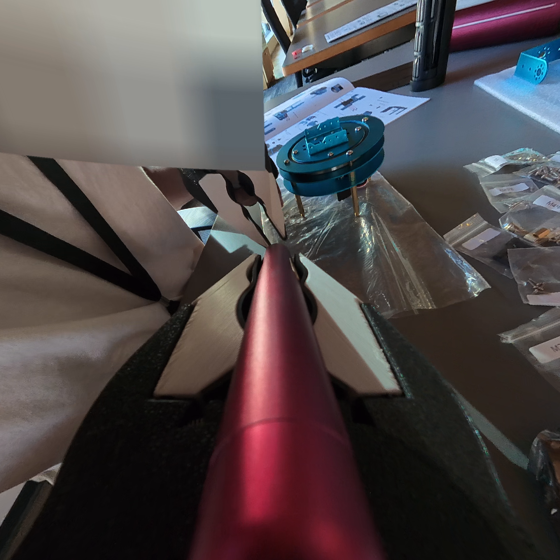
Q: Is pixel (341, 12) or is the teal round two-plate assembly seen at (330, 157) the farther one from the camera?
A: Pixel (341, 12)
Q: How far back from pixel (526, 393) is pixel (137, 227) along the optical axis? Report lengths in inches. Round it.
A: 5 inches
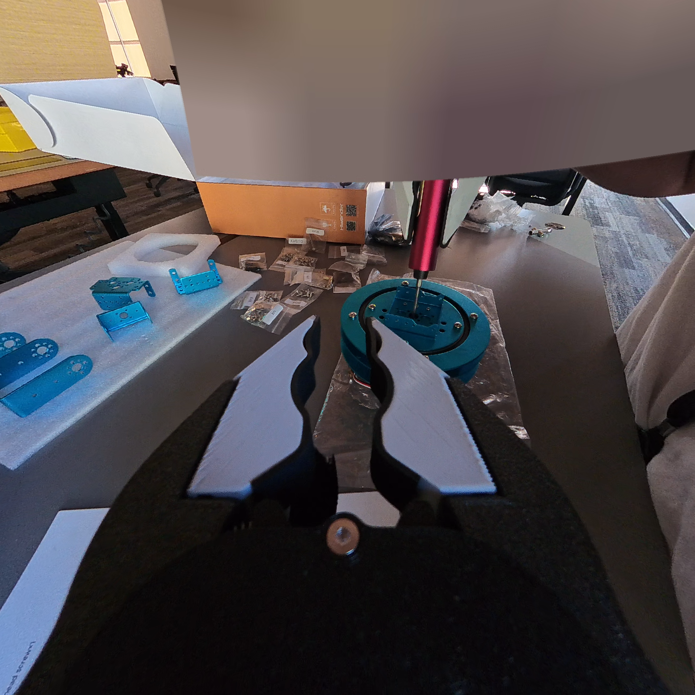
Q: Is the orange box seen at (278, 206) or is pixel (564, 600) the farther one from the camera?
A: The orange box seen at (278, 206)
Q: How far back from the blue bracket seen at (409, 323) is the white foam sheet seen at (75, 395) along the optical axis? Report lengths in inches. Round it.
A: 2 inches
